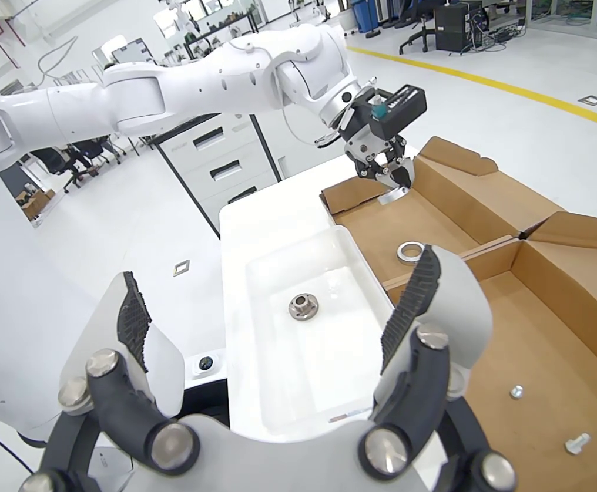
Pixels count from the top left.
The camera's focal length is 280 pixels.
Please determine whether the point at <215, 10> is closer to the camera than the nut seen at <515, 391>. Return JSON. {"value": false}
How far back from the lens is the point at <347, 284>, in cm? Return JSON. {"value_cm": 53.3}
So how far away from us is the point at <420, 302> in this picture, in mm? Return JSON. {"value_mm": 86}
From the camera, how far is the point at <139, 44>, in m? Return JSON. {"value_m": 4.660}
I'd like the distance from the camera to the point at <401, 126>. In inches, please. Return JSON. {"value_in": 14.3}
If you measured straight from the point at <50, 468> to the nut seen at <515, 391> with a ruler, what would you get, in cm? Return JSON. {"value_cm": 44.0}
